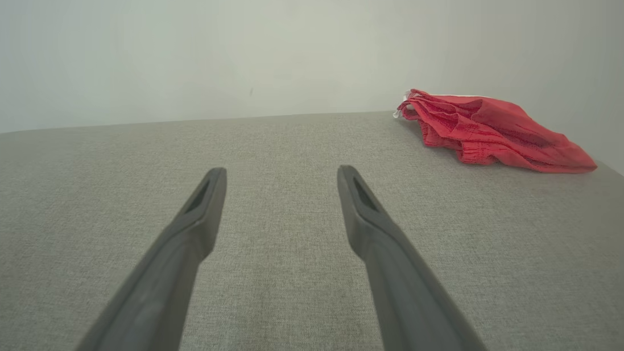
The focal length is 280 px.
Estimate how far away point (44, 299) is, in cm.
19.5
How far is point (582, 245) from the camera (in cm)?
20.7
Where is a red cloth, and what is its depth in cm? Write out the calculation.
Location: (482, 127)
Endpoints: (494, 162), (501, 100)
Size in pixels = sqrt((501 - 494)**2 + (162 - 100)**2) = 62 px
True size ~ 6.2 cm
Depth = focal length * true size / size in pixels = 280 * 6.2 / 62 = 28.0 cm
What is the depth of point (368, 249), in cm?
8.2
